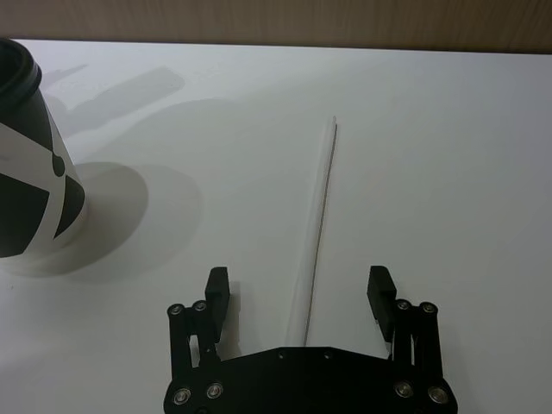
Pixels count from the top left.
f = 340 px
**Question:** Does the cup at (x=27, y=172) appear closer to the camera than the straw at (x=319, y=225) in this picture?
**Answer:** Yes

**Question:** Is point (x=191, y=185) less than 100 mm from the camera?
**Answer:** No

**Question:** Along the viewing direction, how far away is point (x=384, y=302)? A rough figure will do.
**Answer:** Around 153 mm

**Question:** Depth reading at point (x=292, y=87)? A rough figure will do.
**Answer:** Around 313 mm

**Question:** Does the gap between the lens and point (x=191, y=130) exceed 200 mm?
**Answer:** Yes

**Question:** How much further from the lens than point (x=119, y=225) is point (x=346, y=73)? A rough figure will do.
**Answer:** Around 112 mm

